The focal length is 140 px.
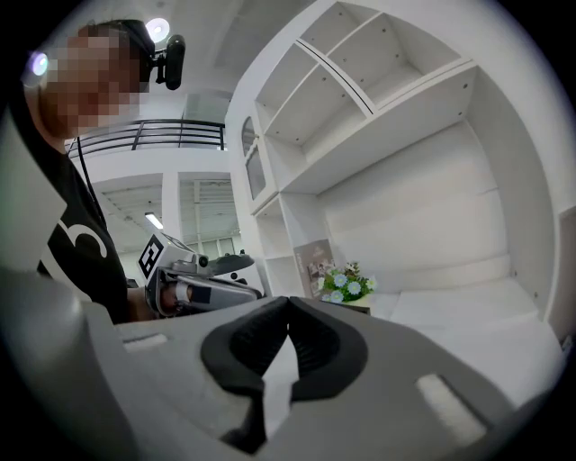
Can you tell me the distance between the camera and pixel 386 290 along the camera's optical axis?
0.455 m

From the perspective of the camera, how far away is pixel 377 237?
492 millimetres

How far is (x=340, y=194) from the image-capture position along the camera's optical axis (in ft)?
1.986

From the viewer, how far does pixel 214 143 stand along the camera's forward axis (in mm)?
2122

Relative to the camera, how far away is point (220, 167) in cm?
191.1

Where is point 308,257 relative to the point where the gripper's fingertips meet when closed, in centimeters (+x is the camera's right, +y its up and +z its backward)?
(8.2, -5.1, -39.6)

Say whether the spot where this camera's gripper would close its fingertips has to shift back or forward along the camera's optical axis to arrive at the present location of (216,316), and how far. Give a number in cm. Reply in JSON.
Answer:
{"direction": "back", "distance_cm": 4.1}

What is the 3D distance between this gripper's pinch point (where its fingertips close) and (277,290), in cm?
68.9

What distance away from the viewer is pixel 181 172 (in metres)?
1.552

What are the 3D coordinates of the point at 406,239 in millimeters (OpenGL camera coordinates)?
(429, -38, -402)

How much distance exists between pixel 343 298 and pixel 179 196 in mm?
2127

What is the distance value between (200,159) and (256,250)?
166.1 centimetres

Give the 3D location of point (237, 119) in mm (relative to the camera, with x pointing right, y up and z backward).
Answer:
(-710, 1534, -1518)

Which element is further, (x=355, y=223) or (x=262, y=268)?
(x=262, y=268)

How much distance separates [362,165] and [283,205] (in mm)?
350

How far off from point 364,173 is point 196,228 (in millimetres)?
4183

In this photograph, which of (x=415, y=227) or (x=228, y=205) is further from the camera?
(x=228, y=205)

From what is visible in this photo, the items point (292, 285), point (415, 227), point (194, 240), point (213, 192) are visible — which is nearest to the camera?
point (415, 227)

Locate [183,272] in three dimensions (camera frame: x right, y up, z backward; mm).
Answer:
(-140, -57, -150)

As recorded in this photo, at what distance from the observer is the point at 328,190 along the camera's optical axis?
65.3cm

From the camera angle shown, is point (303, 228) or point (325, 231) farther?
point (325, 231)

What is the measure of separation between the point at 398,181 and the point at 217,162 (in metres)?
2.310

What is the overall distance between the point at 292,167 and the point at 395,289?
699 millimetres

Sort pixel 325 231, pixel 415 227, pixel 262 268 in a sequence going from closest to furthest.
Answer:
pixel 415 227, pixel 325 231, pixel 262 268

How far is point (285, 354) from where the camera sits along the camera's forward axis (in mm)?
293

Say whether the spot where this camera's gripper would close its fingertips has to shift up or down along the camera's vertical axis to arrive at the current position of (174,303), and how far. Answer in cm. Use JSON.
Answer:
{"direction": "down", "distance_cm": 4.2}

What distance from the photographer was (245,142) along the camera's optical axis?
2.469ft
